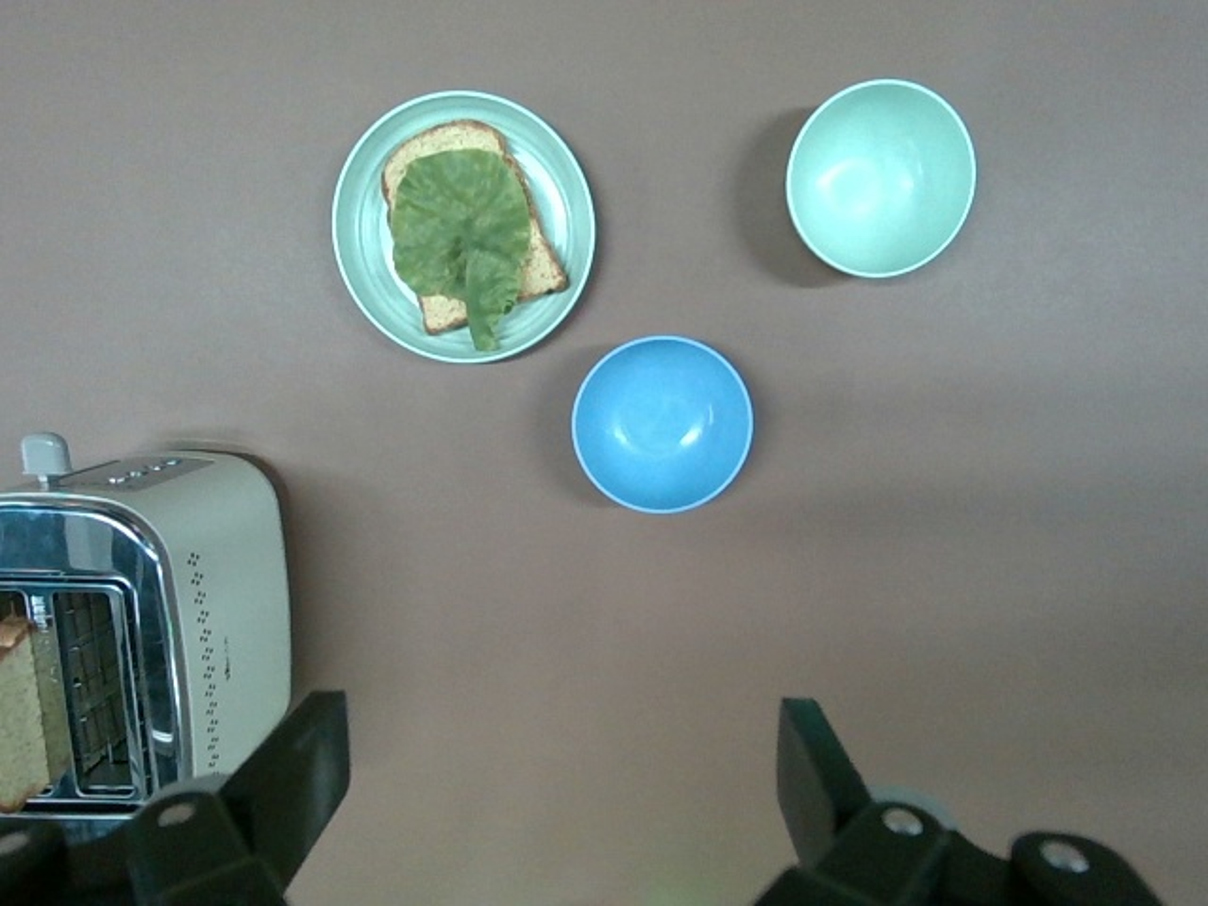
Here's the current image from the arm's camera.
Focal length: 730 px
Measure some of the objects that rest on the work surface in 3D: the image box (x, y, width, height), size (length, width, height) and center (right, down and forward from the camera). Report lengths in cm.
1. mint green bowl: [787, 79, 189, 198]; [13.3, 12.7, 4.9]; [20.2, -20.1, 54.7] cm
2. mint green plate: [332, 91, 264, 273]; [19.8, 19.7, 2.0]; [-10.8, -17.2, 57.0] cm
3. blue bowl: [572, 336, 181, 177]; [13.3, 13.3, 4.8]; [4.4, -2.4, 58.0] cm

